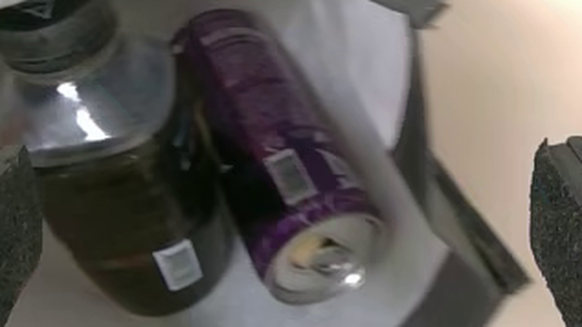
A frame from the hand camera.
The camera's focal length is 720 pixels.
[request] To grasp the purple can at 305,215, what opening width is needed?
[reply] 0.053 metres
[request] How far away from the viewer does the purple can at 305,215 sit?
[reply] 0.278 metres
